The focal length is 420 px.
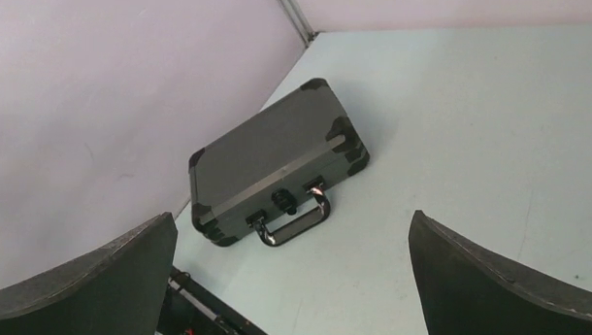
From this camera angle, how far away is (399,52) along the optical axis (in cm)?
91.0

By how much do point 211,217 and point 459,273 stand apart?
66.0 cm

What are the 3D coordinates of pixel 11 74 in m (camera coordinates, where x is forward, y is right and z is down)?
(0.746, -0.512, -0.167)

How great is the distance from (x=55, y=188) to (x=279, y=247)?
0.48 metres

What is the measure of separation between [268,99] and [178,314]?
0.57 m

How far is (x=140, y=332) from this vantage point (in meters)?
0.11

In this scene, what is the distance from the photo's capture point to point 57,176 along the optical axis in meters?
0.83

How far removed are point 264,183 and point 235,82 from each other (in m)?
0.45

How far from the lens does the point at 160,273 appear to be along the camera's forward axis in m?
0.13

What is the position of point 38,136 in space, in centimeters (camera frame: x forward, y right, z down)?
(79.7, -49.5, -5.9)

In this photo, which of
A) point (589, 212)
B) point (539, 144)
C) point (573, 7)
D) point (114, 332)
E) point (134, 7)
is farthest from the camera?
point (134, 7)

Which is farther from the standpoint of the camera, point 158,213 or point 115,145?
point 158,213

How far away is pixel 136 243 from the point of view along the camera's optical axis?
11.1cm

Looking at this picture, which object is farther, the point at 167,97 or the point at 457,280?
the point at 167,97

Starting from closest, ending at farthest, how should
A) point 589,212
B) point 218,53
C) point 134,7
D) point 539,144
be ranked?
point 589,212 → point 539,144 → point 134,7 → point 218,53

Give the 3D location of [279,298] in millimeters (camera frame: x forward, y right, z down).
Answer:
(672, -26, 212)

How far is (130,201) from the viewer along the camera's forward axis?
95.4cm

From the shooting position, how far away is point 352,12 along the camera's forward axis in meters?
1.03

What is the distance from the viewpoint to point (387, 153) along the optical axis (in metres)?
0.75

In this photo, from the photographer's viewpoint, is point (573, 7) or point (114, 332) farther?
point (573, 7)

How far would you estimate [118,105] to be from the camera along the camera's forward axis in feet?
2.92

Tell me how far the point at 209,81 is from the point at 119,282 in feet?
3.19

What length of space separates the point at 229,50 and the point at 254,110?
17.6 centimetres
